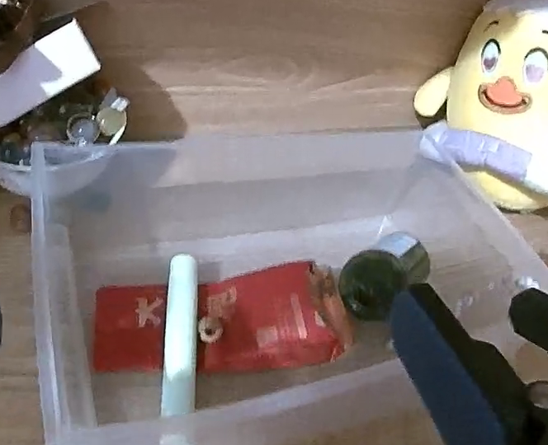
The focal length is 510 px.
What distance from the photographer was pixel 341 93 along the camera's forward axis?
17.38 inches

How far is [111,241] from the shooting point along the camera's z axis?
30.4 centimetres

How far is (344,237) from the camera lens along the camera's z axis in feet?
1.189

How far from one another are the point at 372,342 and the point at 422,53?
0.918 feet

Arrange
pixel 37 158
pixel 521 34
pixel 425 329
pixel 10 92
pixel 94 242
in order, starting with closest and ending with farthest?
pixel 425 329 → pixel 37 158 → pixel 10 92 → pixel 94 242 → pixel 521 34

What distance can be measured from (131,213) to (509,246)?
22.8 centimetres

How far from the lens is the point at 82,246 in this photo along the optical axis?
0.974 feet

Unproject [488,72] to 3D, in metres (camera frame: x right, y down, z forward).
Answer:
(0.179, -0.115, 0.376)

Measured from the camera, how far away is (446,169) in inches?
12.90

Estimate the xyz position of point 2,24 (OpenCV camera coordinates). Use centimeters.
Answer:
(-15.3, -11.0, 24.1)

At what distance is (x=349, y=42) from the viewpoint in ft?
1.340

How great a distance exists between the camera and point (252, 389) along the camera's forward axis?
256mm

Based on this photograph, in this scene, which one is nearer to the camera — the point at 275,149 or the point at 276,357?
the point at 276,357

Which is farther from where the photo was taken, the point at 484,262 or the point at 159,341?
the point at 484,262

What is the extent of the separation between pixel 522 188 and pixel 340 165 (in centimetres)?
15.4

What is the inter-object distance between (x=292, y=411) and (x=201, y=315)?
0.096 metres

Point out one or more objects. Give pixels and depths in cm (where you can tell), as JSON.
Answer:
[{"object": "bin", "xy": [66, 359]}, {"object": "pale tube", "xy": [179, 343], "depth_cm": 24.3}]

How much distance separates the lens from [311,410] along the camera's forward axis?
0.655 feet
